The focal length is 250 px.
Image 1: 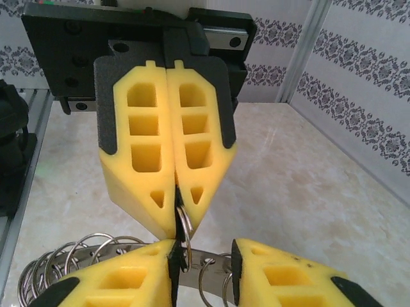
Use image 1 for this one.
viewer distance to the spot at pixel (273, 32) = 75.6 cm
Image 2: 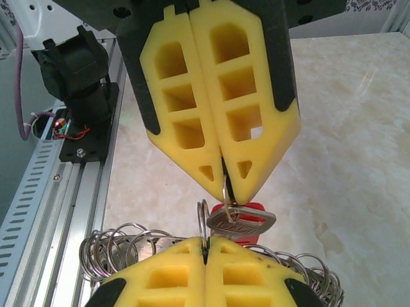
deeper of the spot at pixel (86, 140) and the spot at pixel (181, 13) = the spot at pixel (86, 140)
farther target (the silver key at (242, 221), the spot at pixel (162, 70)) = the silver key at (242, 221)
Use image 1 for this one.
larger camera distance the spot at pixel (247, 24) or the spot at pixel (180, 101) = the spot at pixel (247, 24)
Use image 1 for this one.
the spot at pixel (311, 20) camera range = 75.3 cm
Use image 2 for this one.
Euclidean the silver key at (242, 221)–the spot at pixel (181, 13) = 7.8 cm
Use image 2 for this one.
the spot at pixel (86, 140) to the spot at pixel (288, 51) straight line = 39.8 cm
